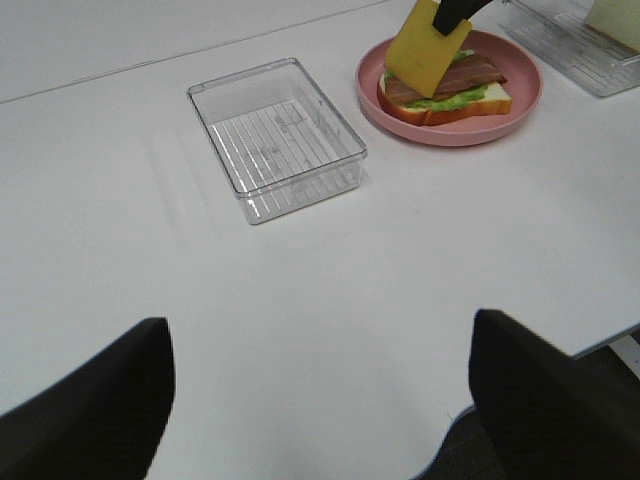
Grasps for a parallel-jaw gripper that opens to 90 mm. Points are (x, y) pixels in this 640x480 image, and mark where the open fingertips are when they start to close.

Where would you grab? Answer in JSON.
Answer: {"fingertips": [[198, 164], [233, 152]]}

